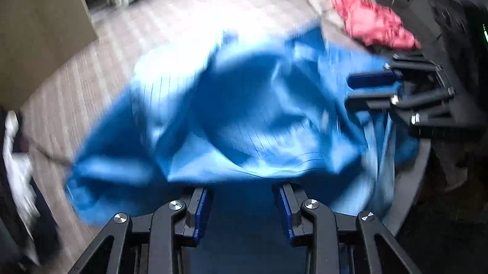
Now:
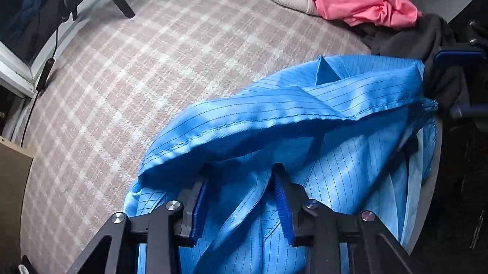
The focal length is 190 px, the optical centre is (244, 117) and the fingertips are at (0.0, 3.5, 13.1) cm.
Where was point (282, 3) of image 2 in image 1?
[325, 17]
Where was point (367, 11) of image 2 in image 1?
[377, 34]
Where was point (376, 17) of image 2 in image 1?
[383, 38]
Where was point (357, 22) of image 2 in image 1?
[370, 42]
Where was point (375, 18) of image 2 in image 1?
[382, 39]
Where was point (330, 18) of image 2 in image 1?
[353, 35]
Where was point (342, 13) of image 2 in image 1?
[361, 32]
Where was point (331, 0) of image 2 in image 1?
[355, 22]
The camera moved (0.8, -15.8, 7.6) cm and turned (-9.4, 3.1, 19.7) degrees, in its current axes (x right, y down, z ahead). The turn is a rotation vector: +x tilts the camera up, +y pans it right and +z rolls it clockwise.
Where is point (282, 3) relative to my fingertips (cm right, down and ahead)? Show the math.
In image 1: (325, 17)
Lens distortion: too large to triangulate
Estimated depth ≈ 25.3 cm
Right of the camera ≈ 6.0 cm
Down from the camera ≈ -17.9 cm
From the fingertips = (right, down, depth) - fingertips = (6.0, -17.9, 25.3) - (0.0, 3.5, 13.1) = (6.0, -21.4, 12.2) cm
Would closing now pinch that exact spot? no
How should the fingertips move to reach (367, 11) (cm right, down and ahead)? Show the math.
In image 1: (377, 34)
Lens distortion: too large to triangulate
Estimated depth ≈ 19.9 cm
Right of the camera ≈ 17.7 cm
Down from the camera ≈ -15.4 cm
From the fingertips = (right, down, depth) - fingertips = (17.7, -15.4, 19.9) - (0.0, 3.5, 13.1) = (17.7, -18.9, 6.8) cm
Would closing now pinch that exact spot? no
